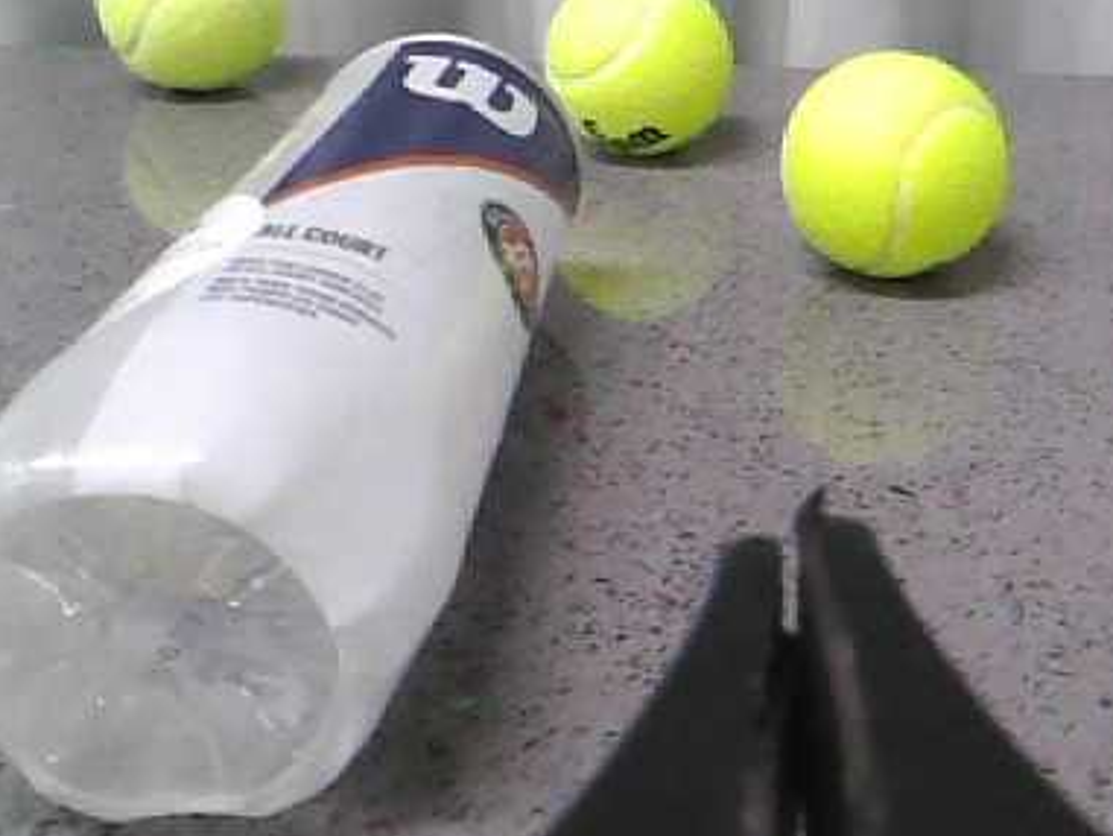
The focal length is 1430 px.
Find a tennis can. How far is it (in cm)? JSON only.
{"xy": [290, 407], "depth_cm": 21.5}
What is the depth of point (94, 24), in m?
0.667
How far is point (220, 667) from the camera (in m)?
0.208
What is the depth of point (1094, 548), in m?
0.302
